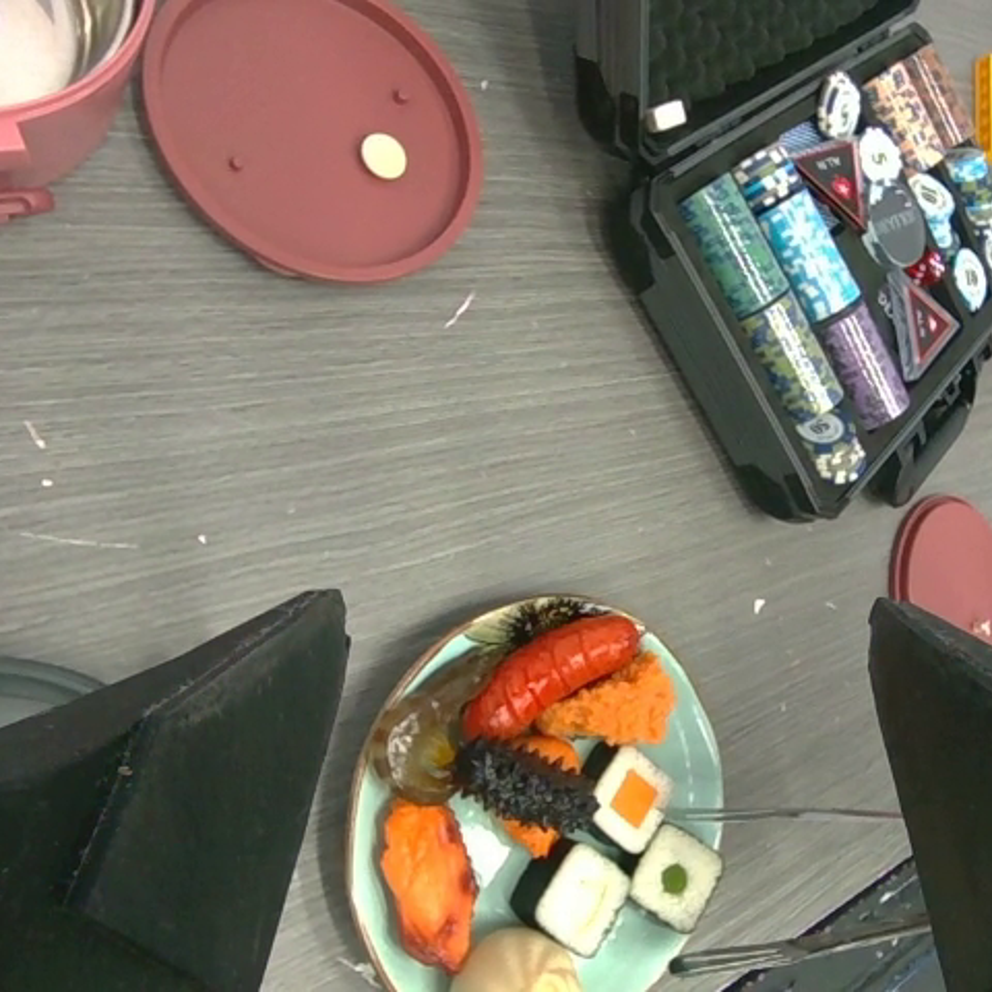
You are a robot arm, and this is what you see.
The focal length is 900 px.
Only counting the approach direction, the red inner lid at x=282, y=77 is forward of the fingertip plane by 306mm.
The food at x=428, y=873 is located 252mm from the end effector's fingertips.
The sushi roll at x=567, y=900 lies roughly 286mm from the fingertips.
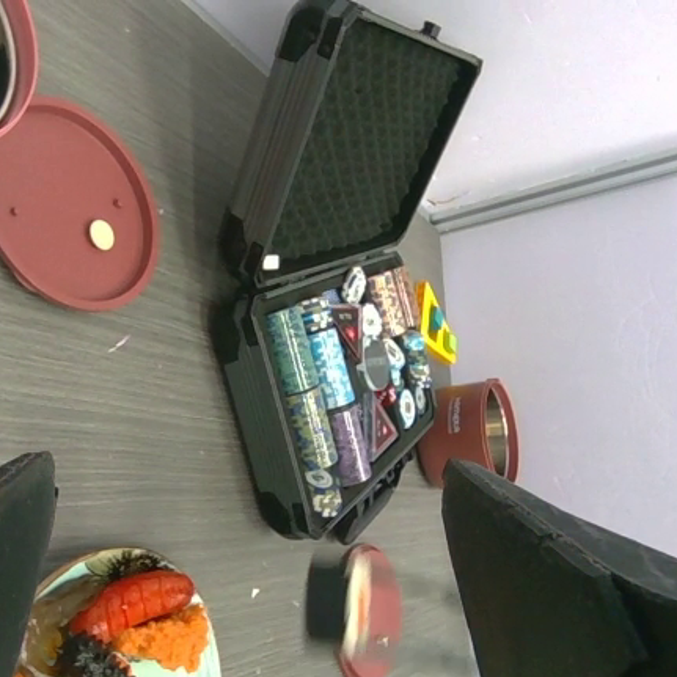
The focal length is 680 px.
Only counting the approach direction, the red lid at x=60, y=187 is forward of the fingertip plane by 306mm.
